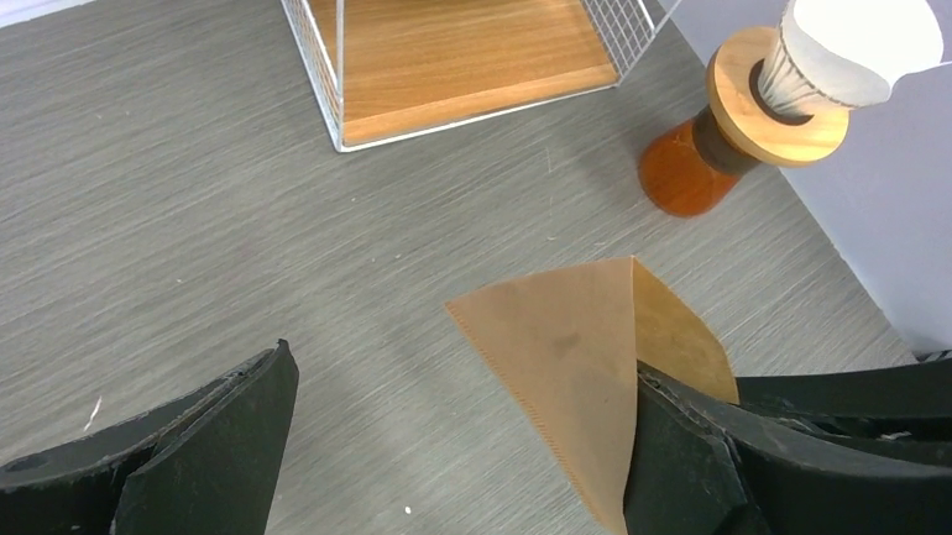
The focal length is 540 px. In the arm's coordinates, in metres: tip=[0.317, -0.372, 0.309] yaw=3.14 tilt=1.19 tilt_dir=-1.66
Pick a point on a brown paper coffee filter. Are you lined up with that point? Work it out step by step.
Brown paper coffee filter: pixel (556, 324)
Where the gripper would land if it went straight down: (376, 430)
Gap right in the image ≈ 0.022 m
Gap up in the image ≈ 0.005 m
Image right, in the arm's axes = (cos(yaw), sin(yaw)) = (cos(3.14), sin(3.14)) = (-1.000, 0.002)
Image up, in the arm's axes = (-sin(yaw), cos(yaw)) = (-0.002, -1.000)
Move = gap right * image right + gap up * image up = 0.022 * (-1.000, 0.002) + 0.005 * (-0.002, -1.000) = (-0.022, -0.005) m
Goal = tip + move = (0.317, -0.372) + (-0.022, -0.005) = (0.295, -0.377) m
Distance to move = sqrt((-0.022)^2 + (-0.005)^2) = 0.023 m
Lined up (within 0.02 m)? 0.023 >= 0.02, so no
